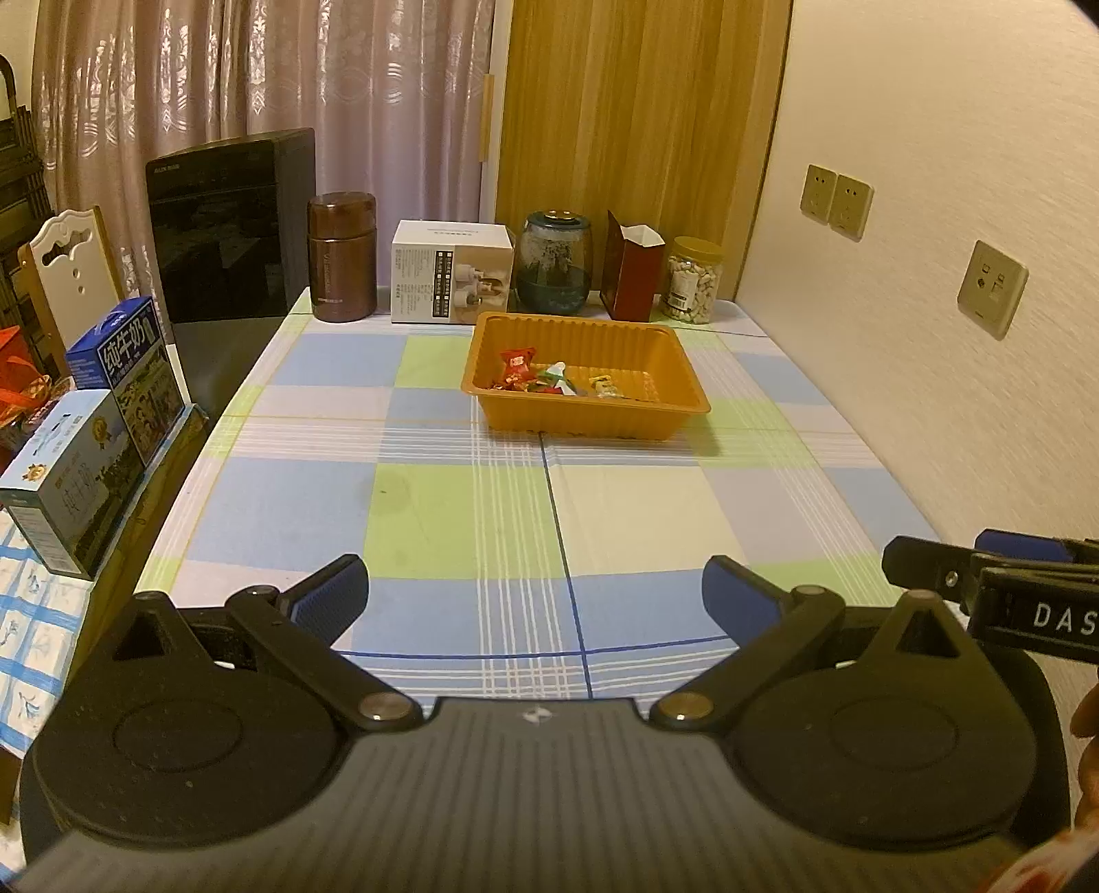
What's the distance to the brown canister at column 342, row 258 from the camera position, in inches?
27.8 inches.
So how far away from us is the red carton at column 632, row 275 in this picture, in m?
0.804 metres.
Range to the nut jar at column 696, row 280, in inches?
33.0 inches.
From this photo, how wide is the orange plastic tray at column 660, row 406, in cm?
27.4 centimetres.
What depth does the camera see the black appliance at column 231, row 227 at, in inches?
32.7 inches.
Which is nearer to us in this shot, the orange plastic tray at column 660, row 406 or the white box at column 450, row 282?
The orange plastic tray.
